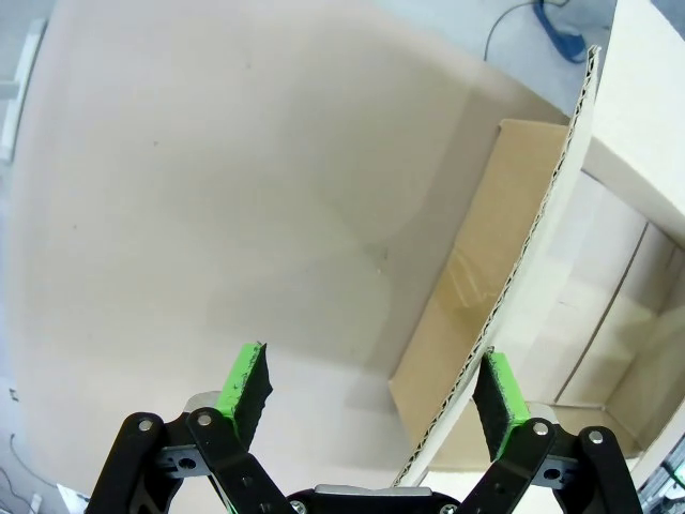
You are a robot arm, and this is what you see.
**Question:** what is distance between the surface at x=227, y=226 and the surface at x=500, y=408
Report lengths in centimetres.
**Answer:** roughly 22.8 cm

**Question:** what is distance between the surface at x=271, y=462 and the surface at x=351, y=148
Report lengths in centimetres.
**Answer:** roughly 32.1 cm

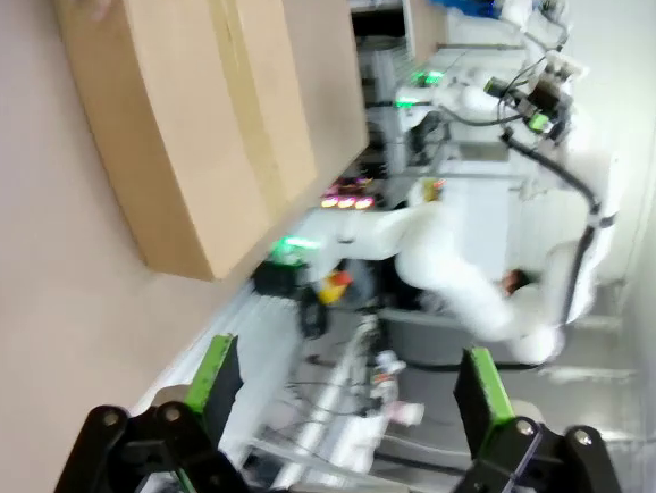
**Question:** what is distance between the surface at x=194, y=192 and the surface at x=104, y=17
Report lengths in centimetres.
**Answer:** roughly 17.7 cm

**Question:** what is distance between the surface at x=187, y=72 and the surface at x=329, y=427
Report lengths in centimetres.
**Answer:** roughly 95.6 cm

